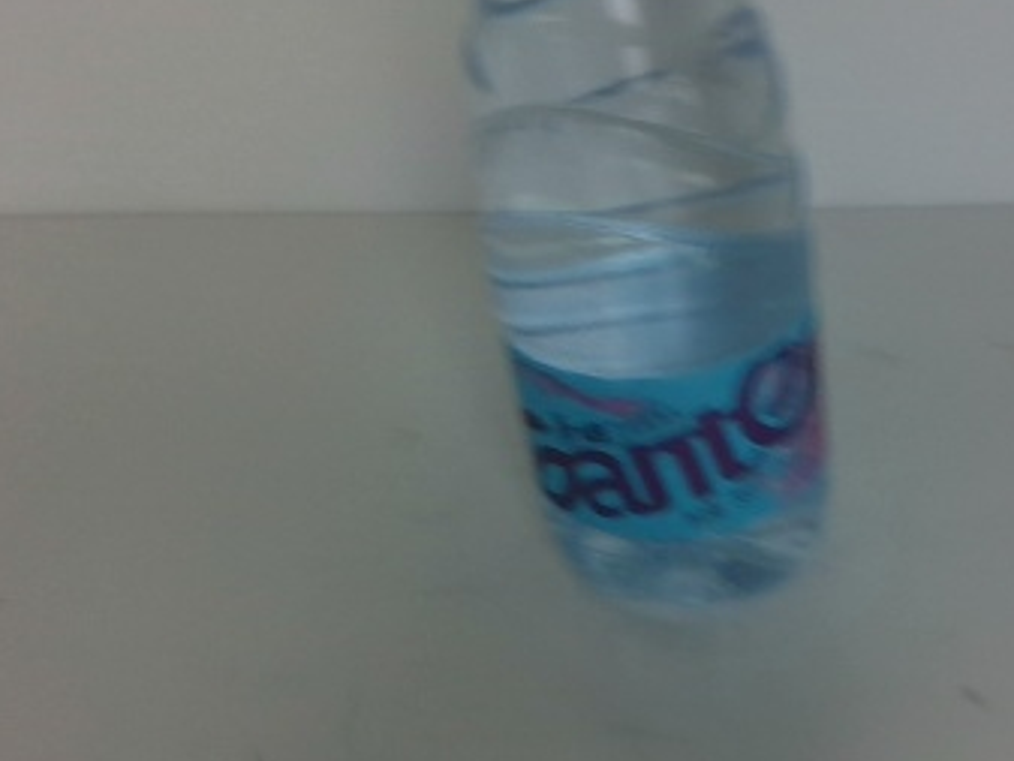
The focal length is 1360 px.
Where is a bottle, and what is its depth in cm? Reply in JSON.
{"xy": [639, 175], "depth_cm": 25.4}
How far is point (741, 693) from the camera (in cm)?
28.2
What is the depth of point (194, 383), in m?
0.426
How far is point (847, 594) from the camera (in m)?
0.305
